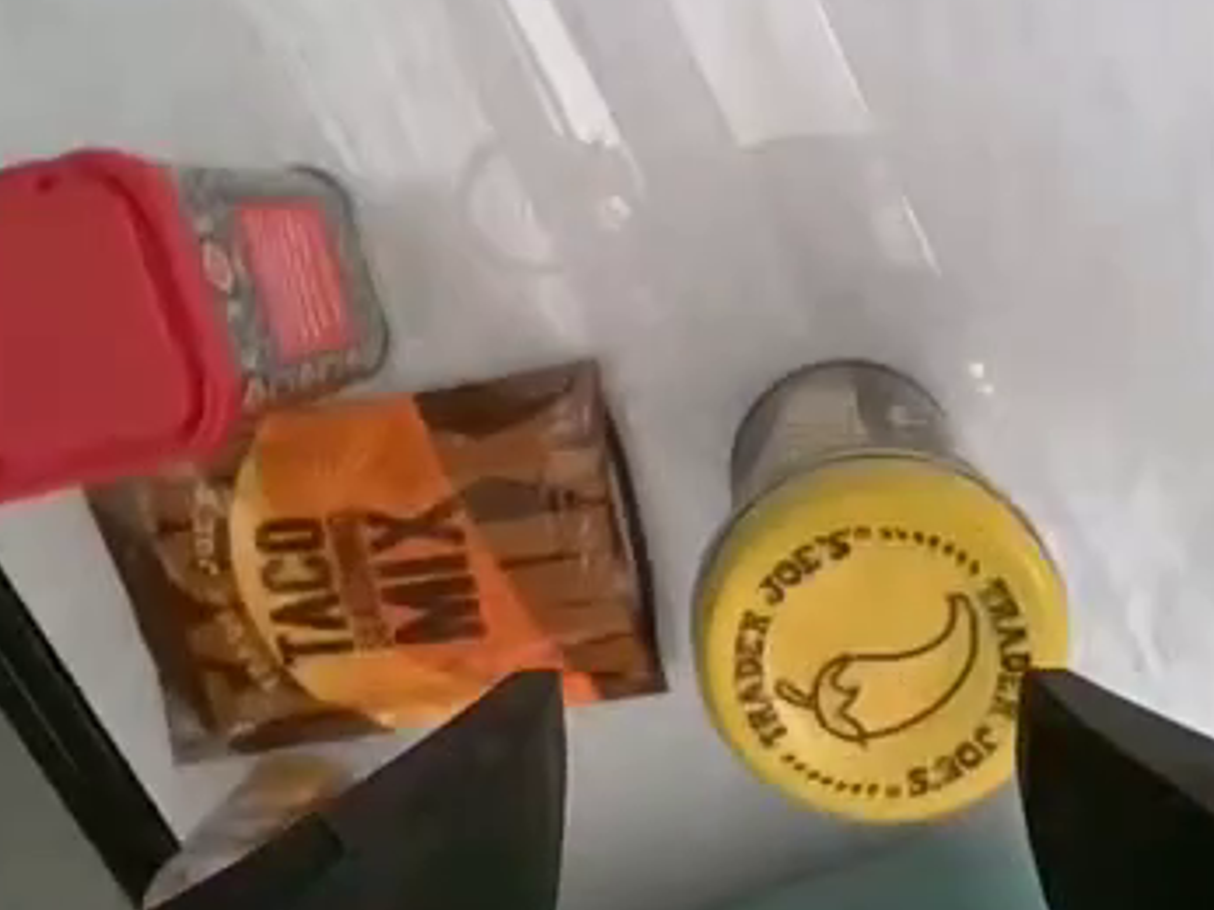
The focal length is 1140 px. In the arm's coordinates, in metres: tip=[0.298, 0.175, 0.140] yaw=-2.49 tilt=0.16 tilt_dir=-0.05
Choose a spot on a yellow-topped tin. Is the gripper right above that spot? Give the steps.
Yellow-topped tin: pixel (879, 638)
Where the gripper would land: (817, 576)
Gap right in the picture ≈ 0.008 m
Gap up in the picture ≈ -0.009 m
Picture right, in the arm's axes = (cos(yaw), sin(yaw)) = (cos(-2.49), sin(-2.49)) = (-0.795, -0.606)
Picture up, in the arm's axes = (-sin(yaw), cos(yaw)) = (0.606, -0.795)
Move = gap right * picture right + gap up * picture up = 0.008 * (-0.795, -0.606) + (-0.009) * (0.606, -0.795) = (-0.012, 0.002) m
Goal = tip + move = (0.298, 0.175) + (-0.012, 0.002) = (0.286, 0.177) m
Distance to move = sqrt((-0.012)^2 + 0.002^2) = 0.012 m
Lined up (within 0.02 m)? 0.012 < 0.02, so yes
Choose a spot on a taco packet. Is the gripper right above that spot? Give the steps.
Taco packet: pixel (397, 554)
Where the gripper would land: (817, 576)
Gap right in the picture ≈ -0.094 m
Gap up in the picture ≈ -0.028 m
Picture right, in the arm's axes = (cos(yaw), sin(yaw)) = (cos(-2.49), sin(-2.49)) = (-0.795, -0.606)
Picture up, in the arm's axes = (-sin(yaw), cos(yaw)) = (0.606, -0.795)
Move = gap right * picture right + gap up * picture up = -0.094 * (-0.795, -0.606) + (-0.028) * (0.606, -0.795) = (0.058, 0.079) m
Goal = tip + move = (0.298, 0.175) + (0.058, 0.079) = (0.356, 0.254) m
Distance to move = sqrt(0.058^2 + 0.079^2) = 0.098 m
Lined up (within 0.02 m)? 0.098 >= 0.02, so no
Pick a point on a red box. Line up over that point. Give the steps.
Red box: pixel (29, 330)
Where the gripper would land: (817, 576)
Gap right in the picture ≈ -0.122 m
Gap up in the picture ≈ 0.029 m
Picture right, in the arm's axes = (cos(yaw), sin(yaw)) = (cos(-2.49), sin(-2.49)) = (-0.795, -0.606)
Picture up, in the arm's axes = (-sin(yaw), cos(yaw)) = (0.606, -0.795)
Move = gap right * picture right + gap up * picture up = -0.122 * (-0.795, -0.606) + 0.029 * (0.606, -0.795) = (0.115, 0.051) m
Goal = tip + move = (0.298, 0.175) + (0.115, 0.051) = (0.413, 0.226) m
Distance to move = sqrt(0.115^2 + 0.051^2) = 0.126 m
Lined up before moving (within 0.02 m)? 0.126 >= 0.02, so no
